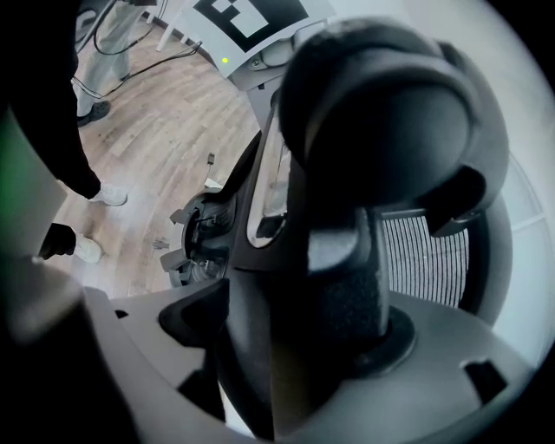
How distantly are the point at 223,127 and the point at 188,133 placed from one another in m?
0.37

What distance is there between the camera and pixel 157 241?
0.61m

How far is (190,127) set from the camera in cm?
80.6

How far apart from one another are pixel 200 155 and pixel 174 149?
20.2 cm

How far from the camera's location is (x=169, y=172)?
696mm

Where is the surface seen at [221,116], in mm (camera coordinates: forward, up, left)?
(1031, 1029, 568)

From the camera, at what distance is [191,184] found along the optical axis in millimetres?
803

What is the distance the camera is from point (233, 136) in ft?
3.65

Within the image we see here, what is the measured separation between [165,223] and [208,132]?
83.4 centimetres

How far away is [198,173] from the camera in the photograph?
0.85 metres

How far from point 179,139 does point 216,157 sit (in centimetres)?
32.3

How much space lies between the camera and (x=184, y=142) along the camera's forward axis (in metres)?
0.77

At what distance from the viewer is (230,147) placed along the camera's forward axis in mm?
1069

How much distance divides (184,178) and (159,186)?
179 millimetres

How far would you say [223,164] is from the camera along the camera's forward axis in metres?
1.00

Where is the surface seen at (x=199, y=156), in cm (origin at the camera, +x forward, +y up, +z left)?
(85.9, 49.5, 61.8)

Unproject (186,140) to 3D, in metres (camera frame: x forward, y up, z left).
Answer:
(0.789, 0.612, 0.707)
